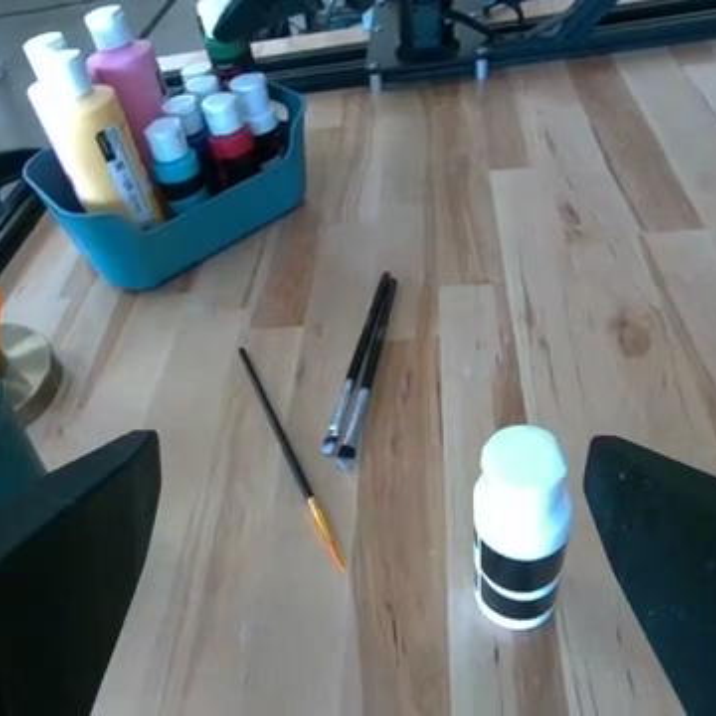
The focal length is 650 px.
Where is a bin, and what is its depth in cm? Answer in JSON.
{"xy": [191, 243], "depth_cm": 48.0}
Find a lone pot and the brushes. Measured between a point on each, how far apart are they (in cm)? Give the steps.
Lone pot: at (520, 528), depth ≈ 21.7 cm
Brushes: at (355, 368), depth ≈ 38.6 cm
Difference across the image ≈ 7.0 cm
Depth difference = 38.6 - 21.7 = 16.9 cm
Straight-line distance = √(difference across the image² + depth difference²) = √(7.0² + 16.9²) = 18.3 cm
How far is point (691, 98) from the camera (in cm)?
54.7
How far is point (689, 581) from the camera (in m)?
0.081
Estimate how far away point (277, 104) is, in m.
0.499
